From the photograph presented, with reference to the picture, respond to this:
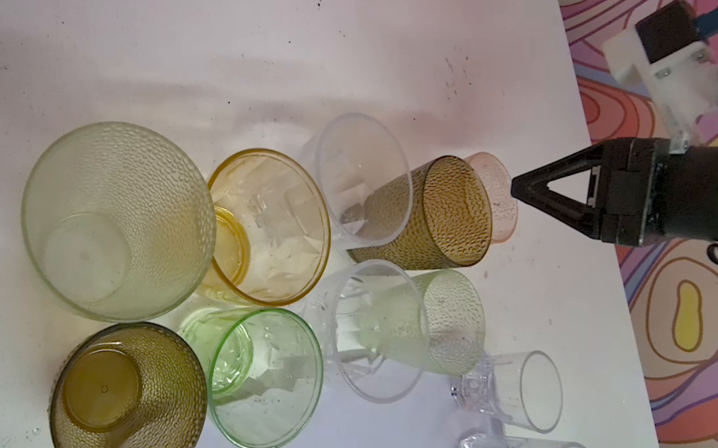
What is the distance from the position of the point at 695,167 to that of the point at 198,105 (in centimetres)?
33.1

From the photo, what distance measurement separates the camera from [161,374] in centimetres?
23.9

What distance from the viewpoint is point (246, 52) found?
0.359 metres

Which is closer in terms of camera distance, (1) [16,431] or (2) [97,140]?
(2) [97,140]

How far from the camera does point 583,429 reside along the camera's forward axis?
61.2 centimetres

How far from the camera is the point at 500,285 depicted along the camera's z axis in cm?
54.2

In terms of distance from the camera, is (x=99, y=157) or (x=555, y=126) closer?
(x=99, y=157)

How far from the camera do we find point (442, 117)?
522 millimetres

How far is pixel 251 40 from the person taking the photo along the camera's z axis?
14.37 inches

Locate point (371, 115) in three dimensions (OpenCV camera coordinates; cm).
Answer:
(0.6, -9.6, 44.6)

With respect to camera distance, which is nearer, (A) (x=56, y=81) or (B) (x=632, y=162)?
(A) (x=56, y=81)

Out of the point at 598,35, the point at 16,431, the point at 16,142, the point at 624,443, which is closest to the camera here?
the point at 16,431

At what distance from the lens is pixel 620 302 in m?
0.746

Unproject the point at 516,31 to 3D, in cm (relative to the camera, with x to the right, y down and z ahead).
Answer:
(19.6, -23.7, 67.5)

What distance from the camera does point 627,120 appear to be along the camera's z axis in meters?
0.799

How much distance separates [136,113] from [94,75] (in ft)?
0.113

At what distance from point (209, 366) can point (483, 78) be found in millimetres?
495

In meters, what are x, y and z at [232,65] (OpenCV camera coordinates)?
(-0.103, -0.118, 0.346)

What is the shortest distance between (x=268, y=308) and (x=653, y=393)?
31.35 inches

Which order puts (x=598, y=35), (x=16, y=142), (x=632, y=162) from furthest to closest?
1. (x=598, y=35)
2. (x=632, y=162)
3. (x=16, y=142)

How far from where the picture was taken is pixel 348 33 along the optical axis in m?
0.446

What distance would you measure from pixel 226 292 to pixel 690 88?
330mm

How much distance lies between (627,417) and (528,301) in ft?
0.865
